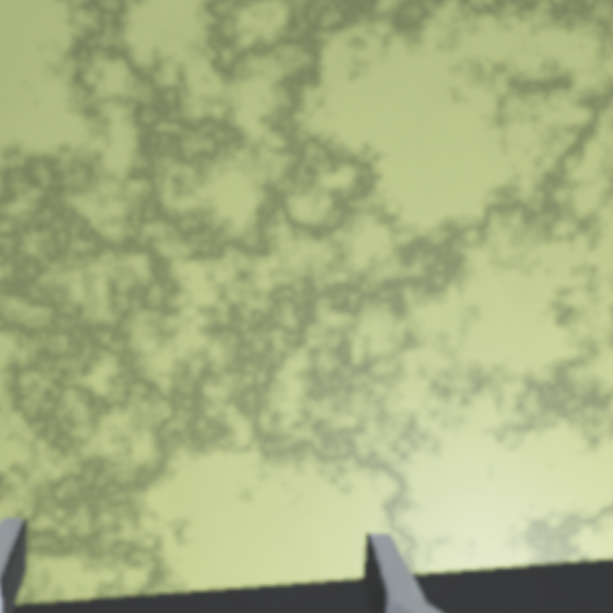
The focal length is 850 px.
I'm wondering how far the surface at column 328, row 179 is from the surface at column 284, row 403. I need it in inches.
Around 4.2 in

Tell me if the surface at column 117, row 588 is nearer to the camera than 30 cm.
No

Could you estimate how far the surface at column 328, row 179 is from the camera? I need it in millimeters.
Around 378 mm

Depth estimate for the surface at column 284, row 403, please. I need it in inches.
Around 16.1 in

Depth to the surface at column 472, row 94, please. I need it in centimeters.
Around 37.4 cm

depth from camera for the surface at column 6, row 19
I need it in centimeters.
Around 34.0 cm

